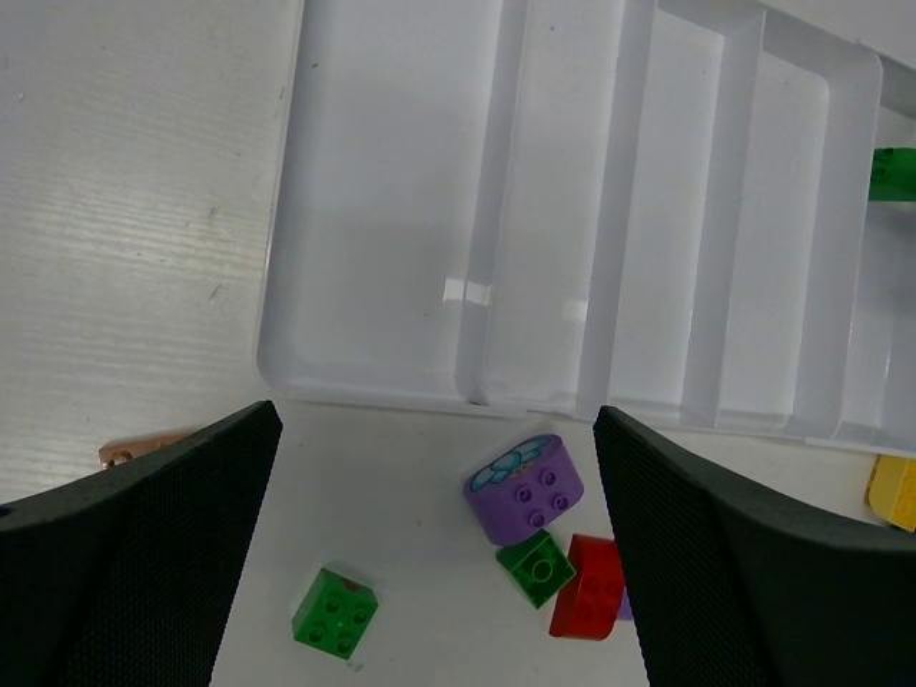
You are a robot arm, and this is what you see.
If the small green block at column 338, row 607 started tipping sideways toward the purple brick at column 533, row 483, which side of the small green block at column 338, row 607, right or left as the camera sees it, would need a brace?
right
Seen from the camera, does reaching the purple brick at column 533, row 483 from its left put the hand between the small green block at column 338, row 607 and the purple brick at column 533, row 483?
yes
With y growing downward, would a filter keeping objects whose y is smaller than the y of the small green block at column 338, row 607 keep the purple brick at column 533, row 483?
yes
